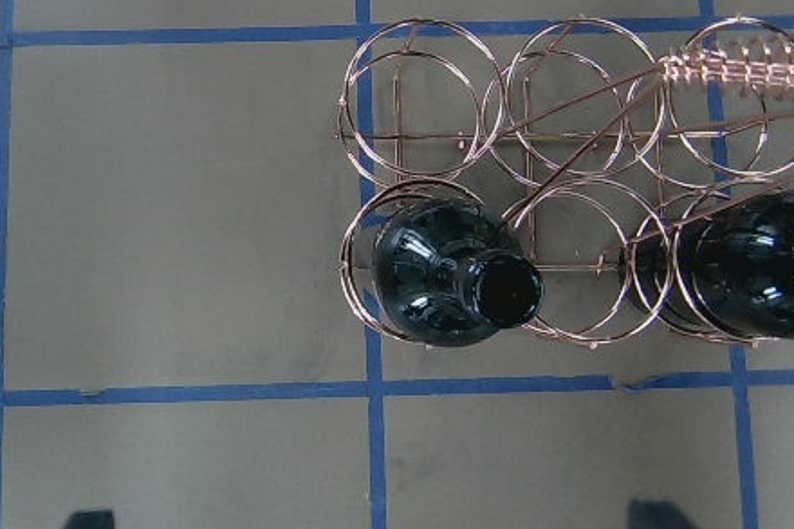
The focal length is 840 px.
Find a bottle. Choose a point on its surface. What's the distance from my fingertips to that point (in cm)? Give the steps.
Where the fingertips would meet: pixel (365, 517), depth ≈ 16.0 cm
Bottle: pixel (426, 250), depth ≈ 38.1 cm
Forward = object depth − fingertip depth = 38.1 − 16.0 = 22.1 cm
Right of the fingertips ≈ 4.4 cm
Down from the fingertips ≈ -4.2 cm
Total distance = √(forward² + right² + down²) = √(22.1² + 4.4² + (-4.2)²) = 22.9 cm
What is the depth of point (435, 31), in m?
0.570
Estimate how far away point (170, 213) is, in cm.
55.5
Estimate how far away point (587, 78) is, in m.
0.567
